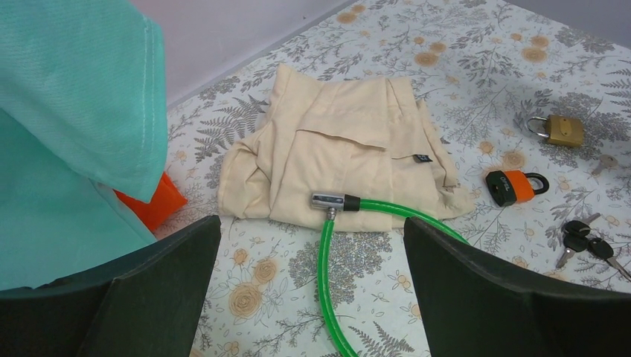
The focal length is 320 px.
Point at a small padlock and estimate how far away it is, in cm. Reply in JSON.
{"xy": [509, 185], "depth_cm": 39.5}
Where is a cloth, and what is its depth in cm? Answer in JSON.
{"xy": [338, 140], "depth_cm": 40.8}
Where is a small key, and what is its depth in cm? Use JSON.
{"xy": [601, 249], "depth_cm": 36.1}
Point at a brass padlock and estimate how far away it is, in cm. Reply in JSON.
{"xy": [564, 133], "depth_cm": 43.9}
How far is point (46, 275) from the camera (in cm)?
24.0
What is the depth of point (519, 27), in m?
0.59
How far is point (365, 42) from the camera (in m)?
0.61
